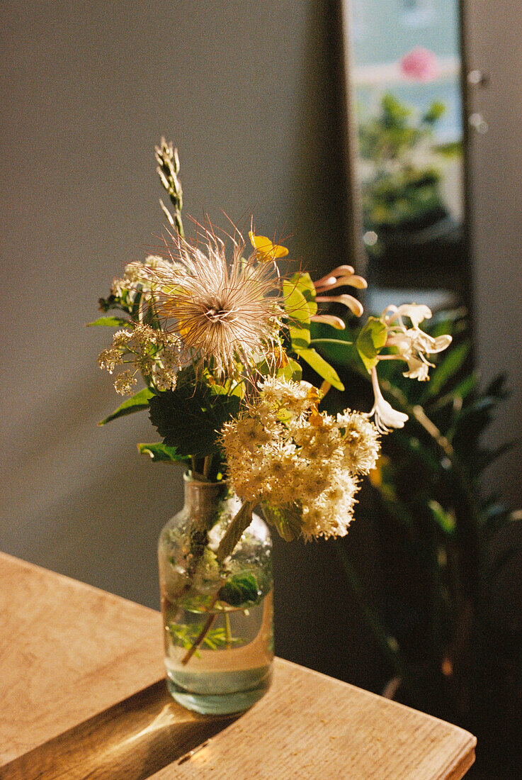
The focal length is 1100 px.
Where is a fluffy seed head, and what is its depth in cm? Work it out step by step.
Position in the image: (219, 302)
Edge pixels: (173, 235), (260, 361)
Apparent size = sqrt((260 - 173)^2 + (361 - 235)^2) = 153 px
Real size: about 8.3 cm
Distance = focal length * real size / apparent size = 1100 * 8.3 / 153 = 59.7 cm
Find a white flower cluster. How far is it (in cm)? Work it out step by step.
Position in the image: (299, 457)
Edge pixels: (244, 413), (353, 500)
Apparent size = sqrt((353 - 244)^2 + (500 - 413)^2) = 139 px
Real size: about 7.4 cm
Distance = focal length * real size / apparent size = 1100 * 7.4 / 139 = 58.6 cm
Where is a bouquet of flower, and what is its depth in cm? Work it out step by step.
Position in the image: (251, 377)
Edge pixels: (157, 147), (328, 533)
Apparent size = sqrt((328 - 157)^2 + (533 - 147)^2) = 422 px
Real size: about 23.2 cm
Distance = focal length * real size / apparent size = 1100 * 23.2 / 422 = 60.5 cm
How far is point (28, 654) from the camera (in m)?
0.753
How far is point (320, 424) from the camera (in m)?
0.587
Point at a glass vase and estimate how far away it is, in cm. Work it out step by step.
Position in the image: (217, 603)
Edge pixels: (207, 482), (224, 714)
Apparent size = sqrt((224 - 207)^2 + (714 - 482)^2) = 233 px
Real size: about 14.0 cm
Distance = focal length * real size / apparent size = 1100 * 14.0 / 233 = 66.1 cm
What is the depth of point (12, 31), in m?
0.867
